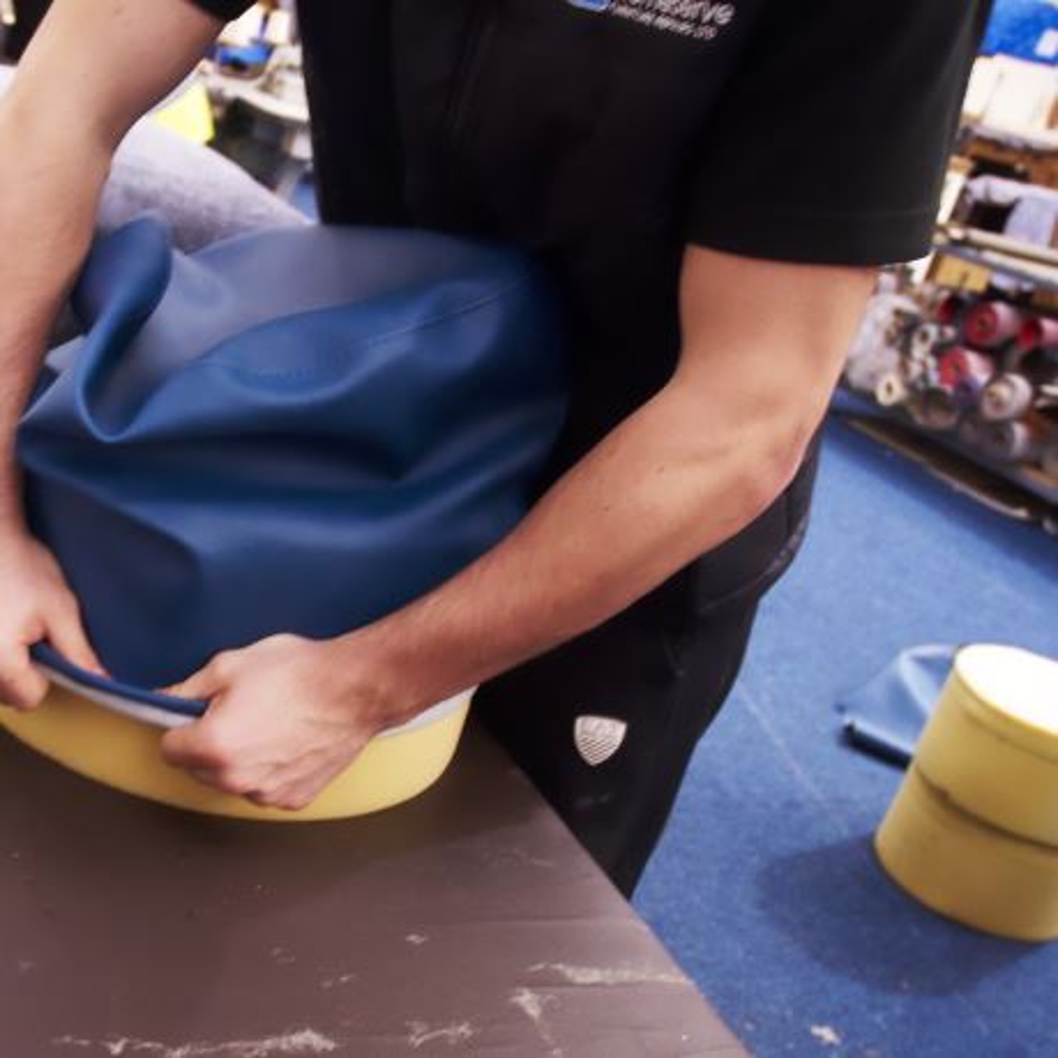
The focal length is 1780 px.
- Could you tell me whether the blue leather cover seen at 286,432 would fit into a gap 17 cm wide? Reply YES or NO.
- NO
- What is the direct line distance between the blue leather cover seen at 286,432 and the black trousers seen at 641,692? Reply in plain English.
- The blue leather cover seen at 286,432 and the black trousers seen at 641,692 are 42 cm apart.
- Which is at a greater distance from the camera, the blue leather cover seen at 286,432 or the black trousers seen at 641,692? Reply in plain English.
- Of the blue leather cover seen at 286,432 and the black trousers seen at 641,692, the more remote from the camera is the black trousers.
